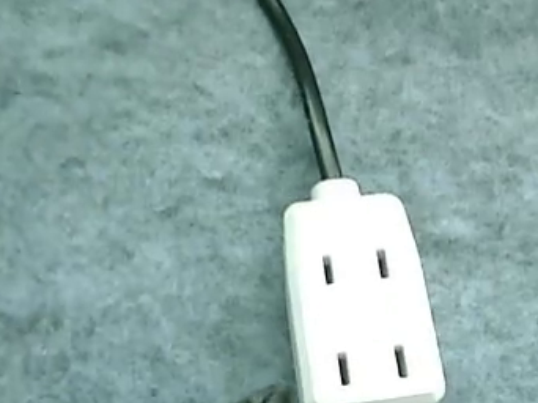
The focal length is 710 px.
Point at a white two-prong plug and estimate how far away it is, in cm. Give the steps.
Location: (370, 372)
Endpoints: (288, 313), (426, 291)
Apparent size = √((426 - 288)² + (313 - 291)²) = 140 px
Physical size ≈ 3.0 cm
Depth = focal length × physical size / apparent size = 710 × 3.0 / 140 = 15.2 cm
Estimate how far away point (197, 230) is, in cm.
17.7
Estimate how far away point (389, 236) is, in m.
0.157
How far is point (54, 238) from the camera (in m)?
0.174
